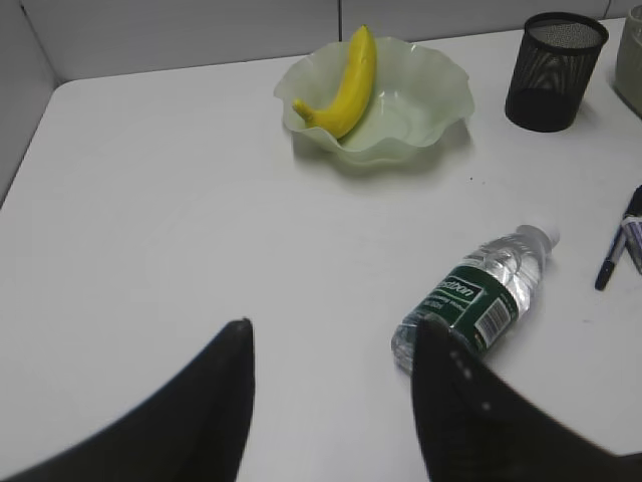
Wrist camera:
Sideways distance, fingertips to the bottle at pixel [487, 291]? I need it in centimeters. Reply in plain English.
Approximately 11.2cm right.
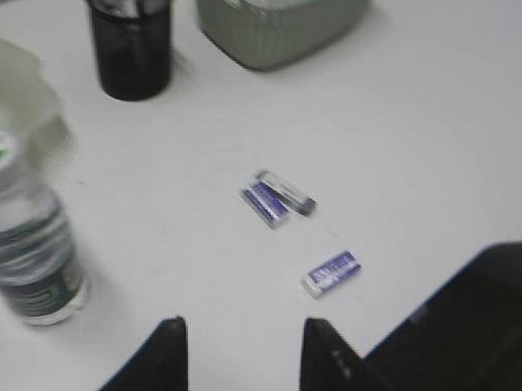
Sideways distance, fingertips to the bottle at pixel [19, 236]? I need it in centimeters. Reply in plain English.
Approximately 12.3cm left.
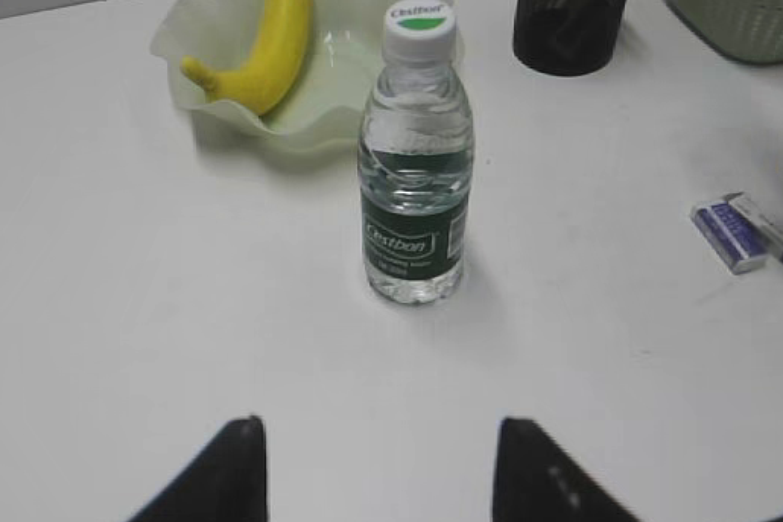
Sideways distance, fingertips to the banana at pixel [262, 81]? I need it in centimeters. Reply in plain English.
Approximately 7.4cm left.
